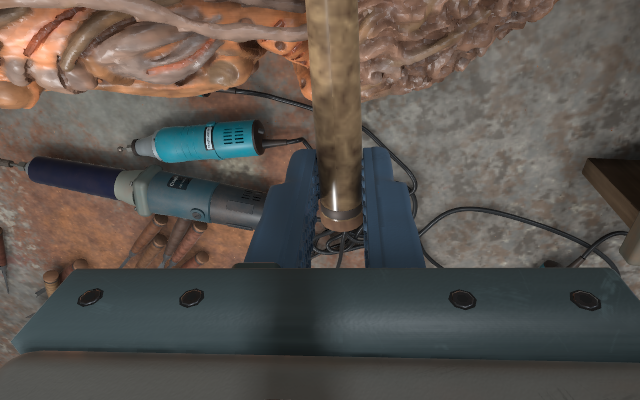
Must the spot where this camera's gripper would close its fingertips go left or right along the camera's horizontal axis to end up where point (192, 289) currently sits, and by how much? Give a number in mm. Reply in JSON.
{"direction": "left", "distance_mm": 34}

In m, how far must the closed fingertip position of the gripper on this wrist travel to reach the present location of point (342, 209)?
0.018

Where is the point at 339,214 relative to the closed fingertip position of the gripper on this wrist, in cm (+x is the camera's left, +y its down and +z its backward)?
(0.1, 1.9, 0.5)

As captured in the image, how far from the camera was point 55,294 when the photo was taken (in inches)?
3.04

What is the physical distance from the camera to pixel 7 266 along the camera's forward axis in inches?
31.40

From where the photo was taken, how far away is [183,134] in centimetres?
52.5

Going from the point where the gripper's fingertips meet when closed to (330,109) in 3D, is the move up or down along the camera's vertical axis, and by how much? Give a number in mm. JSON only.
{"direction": "up", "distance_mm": 18}

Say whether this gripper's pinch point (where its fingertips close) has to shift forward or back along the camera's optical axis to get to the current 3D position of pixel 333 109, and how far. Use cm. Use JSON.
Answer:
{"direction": "back", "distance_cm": 3.2}

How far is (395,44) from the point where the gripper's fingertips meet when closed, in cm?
16.1

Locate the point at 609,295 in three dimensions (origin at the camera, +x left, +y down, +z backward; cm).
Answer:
(-5.1, 1.7, -6.8)

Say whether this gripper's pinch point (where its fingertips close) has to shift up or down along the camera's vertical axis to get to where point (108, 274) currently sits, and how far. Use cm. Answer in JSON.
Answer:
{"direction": "down", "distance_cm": 2.9}

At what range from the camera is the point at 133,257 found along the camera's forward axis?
0.733 metres

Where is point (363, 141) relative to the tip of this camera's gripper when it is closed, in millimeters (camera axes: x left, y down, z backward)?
(-52, -69, -374)

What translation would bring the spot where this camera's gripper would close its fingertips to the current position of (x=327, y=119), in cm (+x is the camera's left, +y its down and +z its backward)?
(0.6, -1.5, 2.9)

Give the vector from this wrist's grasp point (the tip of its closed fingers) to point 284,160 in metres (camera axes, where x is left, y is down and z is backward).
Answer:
(0.061, -0.045, -0.408)

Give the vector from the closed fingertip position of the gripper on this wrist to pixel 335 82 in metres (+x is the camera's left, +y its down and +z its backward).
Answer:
(0.004, -0.025, 0.037)

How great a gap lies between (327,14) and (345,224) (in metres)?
0.081

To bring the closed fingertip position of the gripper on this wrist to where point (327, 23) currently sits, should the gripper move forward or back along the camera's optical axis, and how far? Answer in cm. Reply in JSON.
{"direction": "back", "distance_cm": 4.7}
